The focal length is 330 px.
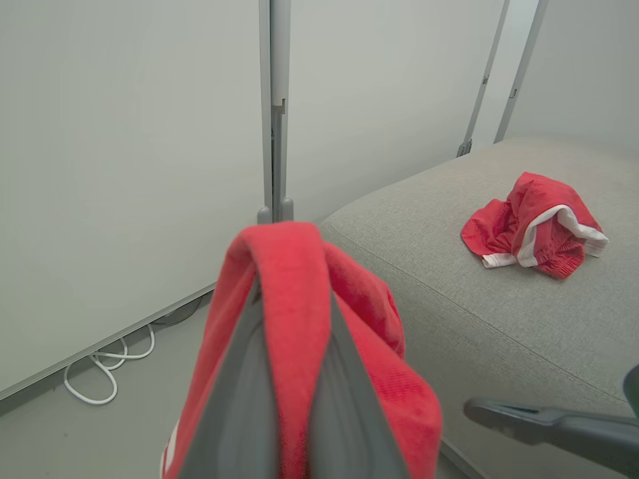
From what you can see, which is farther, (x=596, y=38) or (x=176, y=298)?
(x=596, y=38)

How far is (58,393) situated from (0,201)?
1.427 ft

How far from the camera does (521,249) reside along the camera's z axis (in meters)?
0.444

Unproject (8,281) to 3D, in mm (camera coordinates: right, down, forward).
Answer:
(-512, 71, 489)

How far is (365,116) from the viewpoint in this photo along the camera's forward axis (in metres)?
0.961

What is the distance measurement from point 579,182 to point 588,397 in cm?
55.7

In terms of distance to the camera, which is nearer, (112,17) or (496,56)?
(112,17)

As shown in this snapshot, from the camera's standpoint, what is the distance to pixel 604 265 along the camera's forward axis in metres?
0.484

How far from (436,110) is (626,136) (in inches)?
25.06

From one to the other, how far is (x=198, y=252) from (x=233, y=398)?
0.741 metres

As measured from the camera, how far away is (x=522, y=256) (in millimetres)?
445

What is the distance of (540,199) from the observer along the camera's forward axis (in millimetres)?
417

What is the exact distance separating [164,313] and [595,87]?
5.133 feet

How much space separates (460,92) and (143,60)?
1220mm

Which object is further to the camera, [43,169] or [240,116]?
[240,116]

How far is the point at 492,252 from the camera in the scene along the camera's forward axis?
49.4cm

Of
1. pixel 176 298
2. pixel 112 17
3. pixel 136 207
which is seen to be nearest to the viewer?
pixel 112 17

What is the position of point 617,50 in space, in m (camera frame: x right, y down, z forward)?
(0.986, -0.623, 1.053)

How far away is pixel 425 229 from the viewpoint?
0.555 metres

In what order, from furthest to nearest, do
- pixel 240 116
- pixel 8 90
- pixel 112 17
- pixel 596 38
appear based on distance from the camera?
pixel 596 38
pixel 240 116
pixel 112 17
pixel 8 90

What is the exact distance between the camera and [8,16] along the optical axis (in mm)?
358

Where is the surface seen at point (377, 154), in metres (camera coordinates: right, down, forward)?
(0.192, -0.287, 1.091)

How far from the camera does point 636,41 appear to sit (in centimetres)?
100.7
